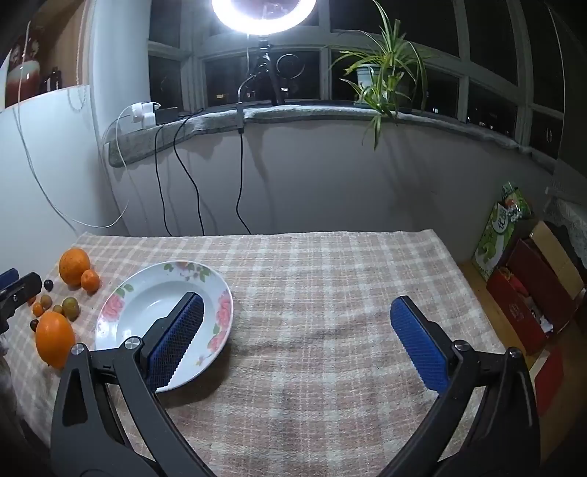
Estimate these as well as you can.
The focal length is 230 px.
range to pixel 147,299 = 25 centimeters.
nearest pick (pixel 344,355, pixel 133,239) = Pixel 344,355.
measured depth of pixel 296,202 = 57 centimeters.
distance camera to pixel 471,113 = 78 centimeters.
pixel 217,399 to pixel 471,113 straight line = 141 centimeters.
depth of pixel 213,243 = 38 centimeters.
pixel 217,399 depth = 16 centimeters.
